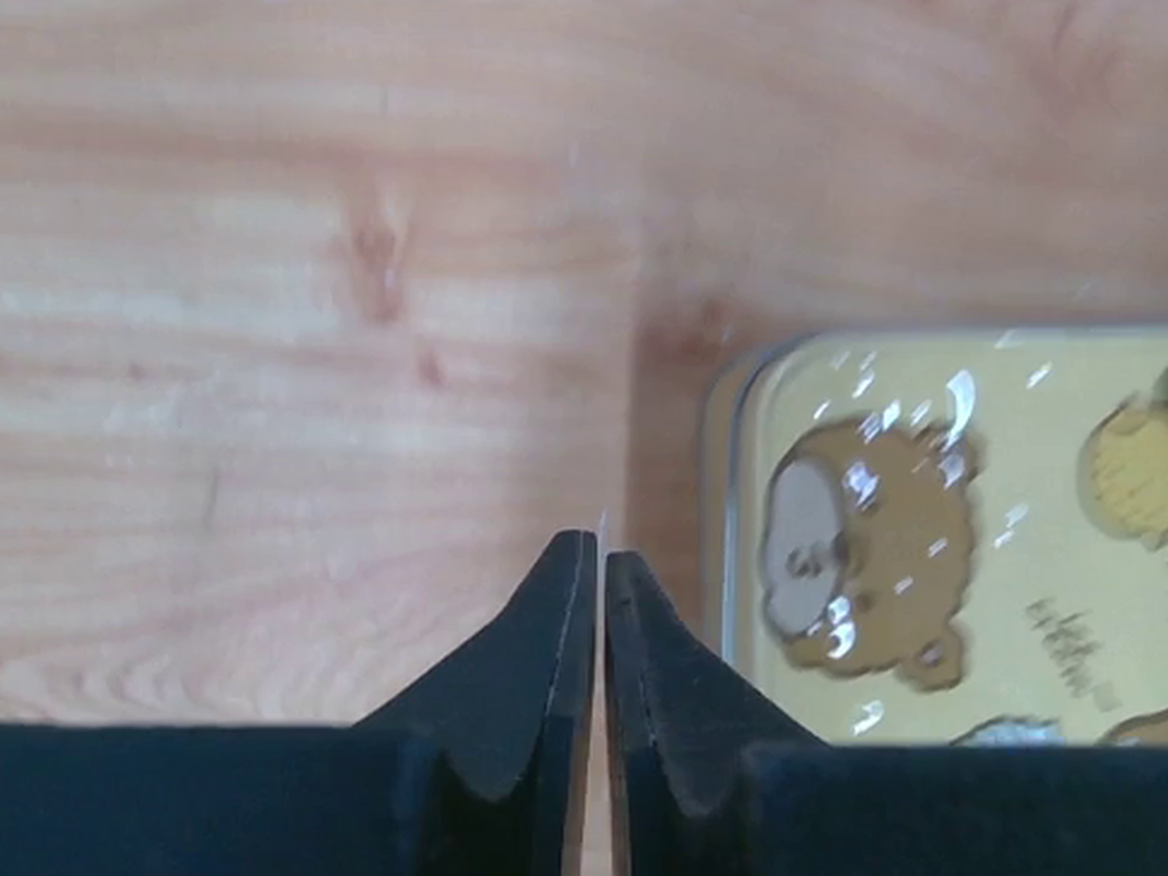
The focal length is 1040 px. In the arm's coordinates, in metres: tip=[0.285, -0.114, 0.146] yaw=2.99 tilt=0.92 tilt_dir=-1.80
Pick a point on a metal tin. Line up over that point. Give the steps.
Metal tin: pixel (1075, 535)
Going straight down, the gripper lands at: (549, 524)
Gap right in the image ≈ 0.116 m
Gap up in the image ≈ 0.003 m
Image right, in the arm's axes = (cos(yaw), sin(yaw)) = (cos(2.99), sin(2.99)) = (-0.989, 0.151)
Image up, in the arm's axes = (-sin(yaw), cos(yaw)) = (-0.151, -0.989)
Move = gap right × image right + gap up × image up = 0.116 × (-0.989, 0.151) + 0.003 × (-0.151, -0.989) = (-0.115, 0.015) m
New position = tip + move = (0.285, -0.114) + (-0.115, 0.015) = (0.170, -0.099) m
Length of the move = √((-0.115)² + 0.015²) = 0.116 m
Lined up before moving (within 0.02 m)? 0.116 ≥ 0.02, so no
